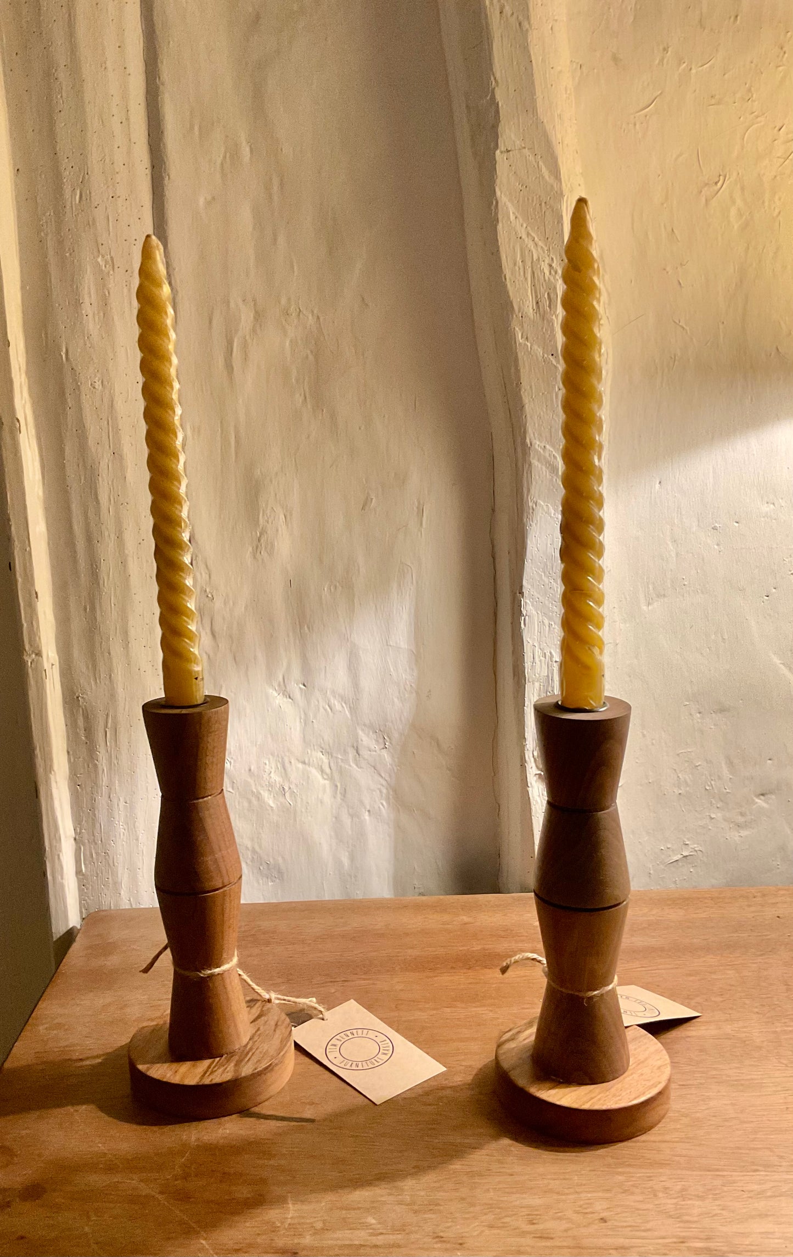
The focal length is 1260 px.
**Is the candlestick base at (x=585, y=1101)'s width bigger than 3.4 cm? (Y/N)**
Y

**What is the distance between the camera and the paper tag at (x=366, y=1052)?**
63.3 cm

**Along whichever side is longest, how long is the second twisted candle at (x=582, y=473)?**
22.0 cm

